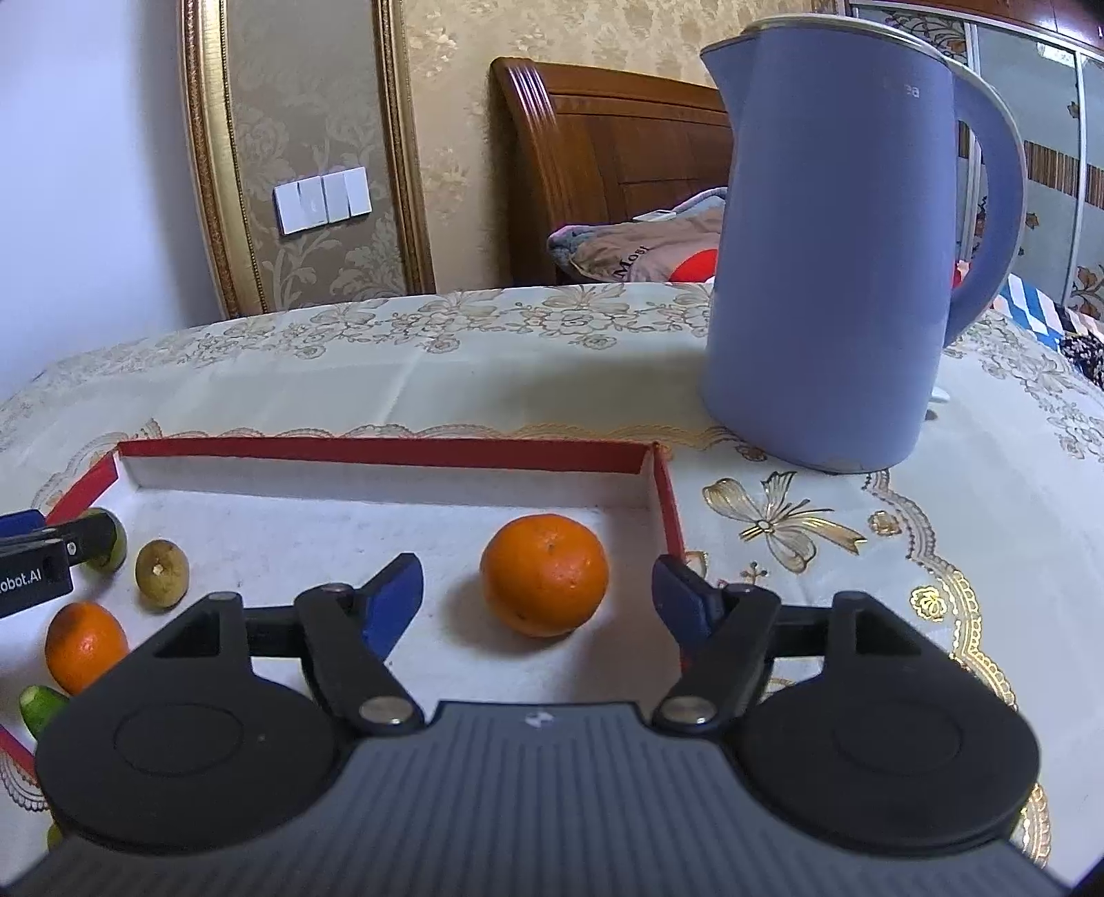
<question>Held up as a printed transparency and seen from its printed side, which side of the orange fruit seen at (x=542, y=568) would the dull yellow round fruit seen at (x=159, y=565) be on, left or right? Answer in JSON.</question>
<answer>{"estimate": "left"}</answer>
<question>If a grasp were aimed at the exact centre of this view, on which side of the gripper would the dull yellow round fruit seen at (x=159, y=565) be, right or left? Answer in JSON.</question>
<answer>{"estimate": "left"}</answer>
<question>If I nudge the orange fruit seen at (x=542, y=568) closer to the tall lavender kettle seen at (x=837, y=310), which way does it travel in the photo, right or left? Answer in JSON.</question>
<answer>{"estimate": "right"}</answer>
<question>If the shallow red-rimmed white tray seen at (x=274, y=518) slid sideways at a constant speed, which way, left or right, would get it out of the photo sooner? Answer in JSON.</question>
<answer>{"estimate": "left"}</answer>
